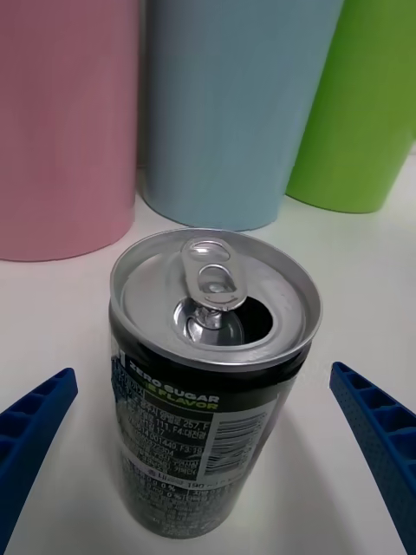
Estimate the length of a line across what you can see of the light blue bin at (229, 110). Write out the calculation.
True size ≈ 13.5 cm
Edge pixels: (149, 112), (308, 115)
Size in pixels = √((308 - 149)² + (115 - 112)²) = 159 px
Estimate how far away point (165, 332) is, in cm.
7.4
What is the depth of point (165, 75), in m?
0.257
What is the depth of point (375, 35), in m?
0.294
